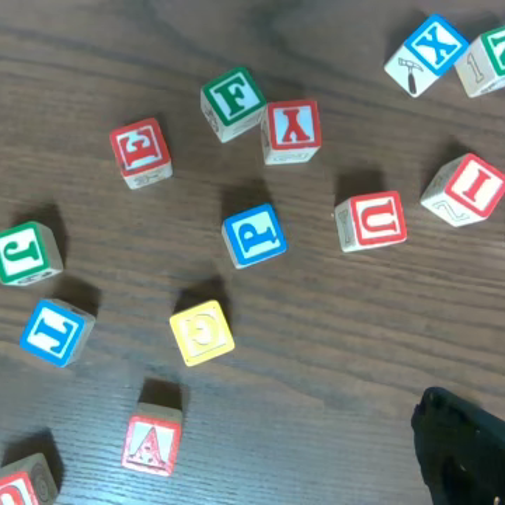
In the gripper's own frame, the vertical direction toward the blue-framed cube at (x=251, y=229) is down.
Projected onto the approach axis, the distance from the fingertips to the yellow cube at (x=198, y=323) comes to 146 mm.
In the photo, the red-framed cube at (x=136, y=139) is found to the left of the gripper.
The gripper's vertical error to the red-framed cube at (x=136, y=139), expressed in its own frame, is 14 mm up.
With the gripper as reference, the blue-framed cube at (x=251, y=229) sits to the right.
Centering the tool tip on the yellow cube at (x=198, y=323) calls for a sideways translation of 5 mm right.
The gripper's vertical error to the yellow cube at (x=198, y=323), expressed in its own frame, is 79 mm down.
